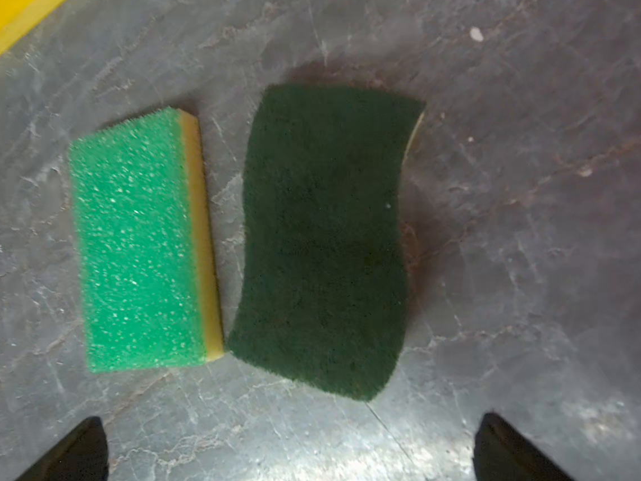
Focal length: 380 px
Query: Cutting a strip off one side of this photo to lose the bright green sponge at [141, 242] but keep the dark green wavy sponge at [322, 242], which side should I cut, left or right?
Result: left
Query: Should a gripper that must stay clear of the bright green sponge at [141, 242] avoid moving left from the dark green wavy sponge at [322, 242], as seen by the camera?
Result: yes
